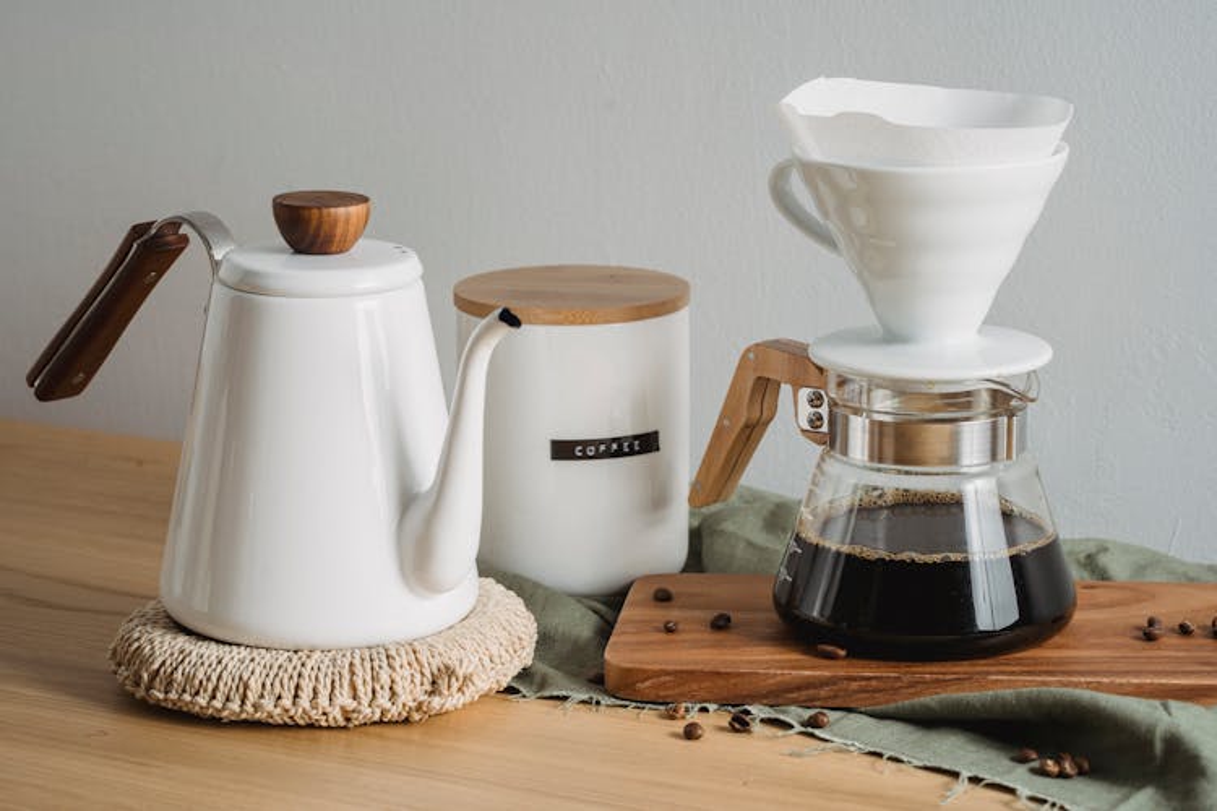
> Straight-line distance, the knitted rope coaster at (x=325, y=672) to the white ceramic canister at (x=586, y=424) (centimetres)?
21.2 centimetres
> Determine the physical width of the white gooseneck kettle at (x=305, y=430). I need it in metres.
0.155 metres
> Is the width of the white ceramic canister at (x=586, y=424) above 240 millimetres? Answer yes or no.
no
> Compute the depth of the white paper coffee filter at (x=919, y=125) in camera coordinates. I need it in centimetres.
101.1 centimetres
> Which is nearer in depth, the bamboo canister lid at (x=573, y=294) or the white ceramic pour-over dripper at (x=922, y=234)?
the white ceramic pour-over dripper
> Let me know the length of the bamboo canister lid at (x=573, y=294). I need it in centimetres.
11.4 centimetres
